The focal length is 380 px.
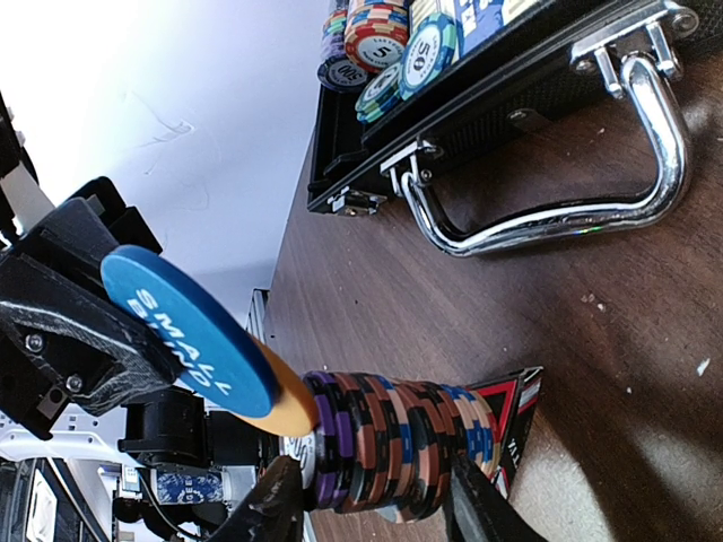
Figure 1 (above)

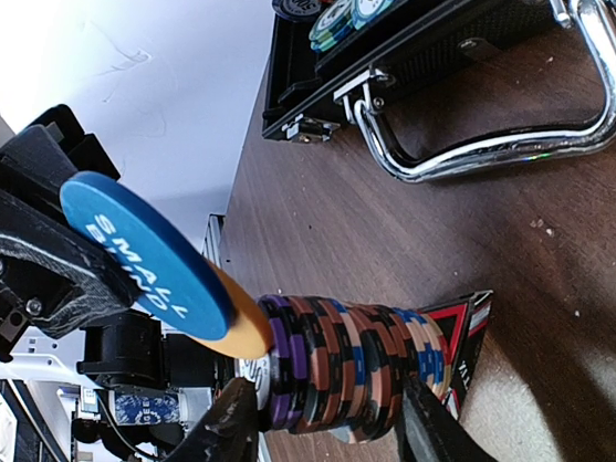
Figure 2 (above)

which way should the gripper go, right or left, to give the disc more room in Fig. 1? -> right
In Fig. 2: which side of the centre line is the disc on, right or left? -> left
